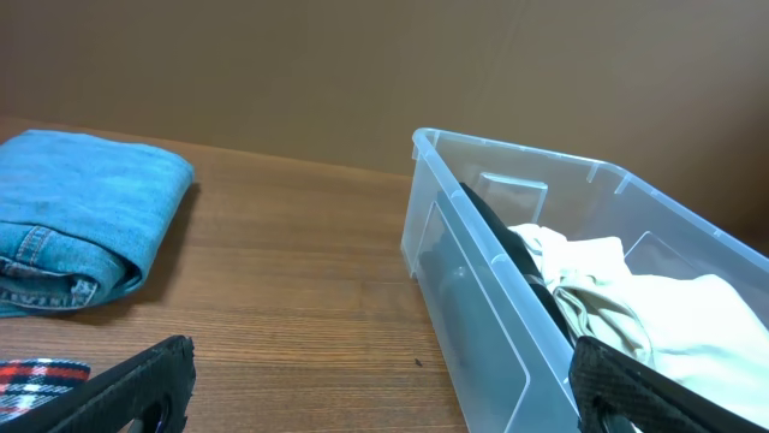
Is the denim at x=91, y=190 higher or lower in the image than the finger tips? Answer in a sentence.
The denim at x=91, y=190 is higher in the image.
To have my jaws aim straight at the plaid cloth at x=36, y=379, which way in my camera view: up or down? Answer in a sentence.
It's down.
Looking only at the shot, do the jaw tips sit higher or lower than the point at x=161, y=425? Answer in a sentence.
The jaw tips are higher in the shot.
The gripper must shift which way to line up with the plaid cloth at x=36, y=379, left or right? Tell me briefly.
Easy: left.
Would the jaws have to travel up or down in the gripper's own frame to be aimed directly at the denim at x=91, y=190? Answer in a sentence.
Move the gripper down.
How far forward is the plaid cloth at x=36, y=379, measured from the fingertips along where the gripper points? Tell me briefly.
6.6 cm forward.
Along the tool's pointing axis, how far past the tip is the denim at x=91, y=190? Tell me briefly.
Roughly 24.4 cm ahead of the tips.
